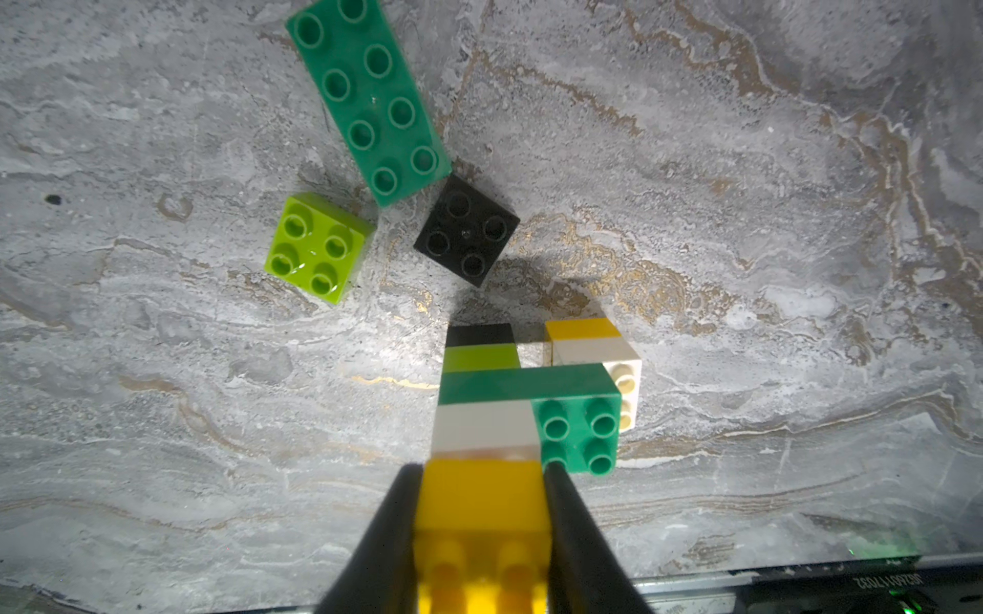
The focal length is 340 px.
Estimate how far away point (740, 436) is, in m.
0.195
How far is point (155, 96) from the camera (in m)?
0.133
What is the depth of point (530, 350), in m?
0.173
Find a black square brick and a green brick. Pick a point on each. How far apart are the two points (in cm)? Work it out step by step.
Black square brick: at (469, 226), depth ≈ 13.4 cm
Green brick: at (346, 43), depth ≈ 11.4 cm
Offset across the image ≈ 6.6 cm
Depth offset = 13.4 - 11.4 = 2.0 cm
Straight-line distance = sqrt(offset across the image^2 + depth offset^2) = sqrt(6.6^2 + 2.0^2) = 6.9 cm
